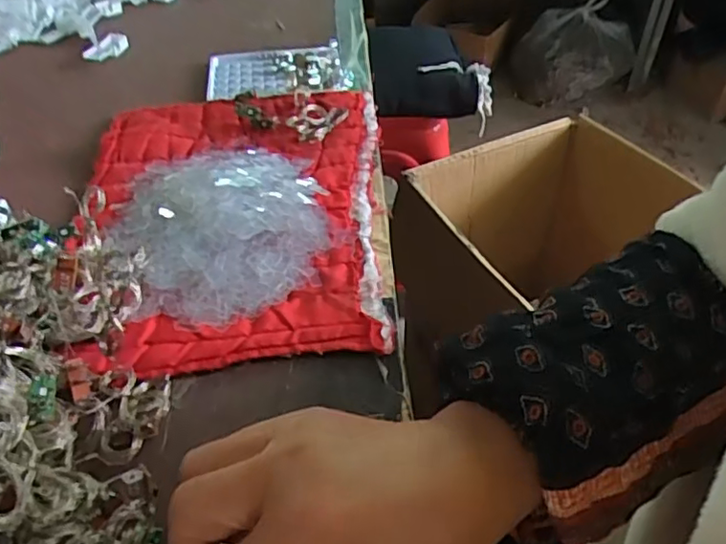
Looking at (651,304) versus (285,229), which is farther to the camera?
(285,229)

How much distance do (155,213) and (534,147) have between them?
668mm

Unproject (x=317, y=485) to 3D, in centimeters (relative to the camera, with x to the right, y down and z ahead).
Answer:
(-1.5, 7.1, 20.5)

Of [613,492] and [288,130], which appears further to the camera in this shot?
[288,130]

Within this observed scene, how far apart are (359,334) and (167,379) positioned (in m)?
0.111

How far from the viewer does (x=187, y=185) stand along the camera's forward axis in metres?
0.440

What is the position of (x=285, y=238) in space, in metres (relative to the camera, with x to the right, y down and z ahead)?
(-0.053, -0.023, 0.425)

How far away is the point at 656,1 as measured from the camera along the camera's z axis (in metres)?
1.857

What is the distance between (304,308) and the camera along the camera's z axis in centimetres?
38.4

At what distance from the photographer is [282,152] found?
51.3 centimetres

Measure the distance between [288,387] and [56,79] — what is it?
1.476 feet

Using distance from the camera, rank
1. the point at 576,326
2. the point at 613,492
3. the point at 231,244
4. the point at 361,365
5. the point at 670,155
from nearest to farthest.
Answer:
the point at 613,492 < the point at 576,326 < the point at 361,365 < the point at 231,244 < the point at 670,155

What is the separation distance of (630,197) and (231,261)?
2.853ft

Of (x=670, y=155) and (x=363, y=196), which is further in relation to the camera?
(x=670, y=155)

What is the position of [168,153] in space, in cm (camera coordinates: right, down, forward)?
(-15.9, -9.7, 50.5)

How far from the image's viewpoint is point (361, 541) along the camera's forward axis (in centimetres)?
20.4

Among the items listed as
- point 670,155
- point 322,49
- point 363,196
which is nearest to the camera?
point 363,196

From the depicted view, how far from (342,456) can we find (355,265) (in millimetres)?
206

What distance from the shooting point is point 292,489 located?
20.5 cm

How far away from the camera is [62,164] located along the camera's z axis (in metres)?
0.511

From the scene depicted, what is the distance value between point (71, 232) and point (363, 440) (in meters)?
0.298

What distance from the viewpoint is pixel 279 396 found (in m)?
0.344

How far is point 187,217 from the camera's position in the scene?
1.390 feet
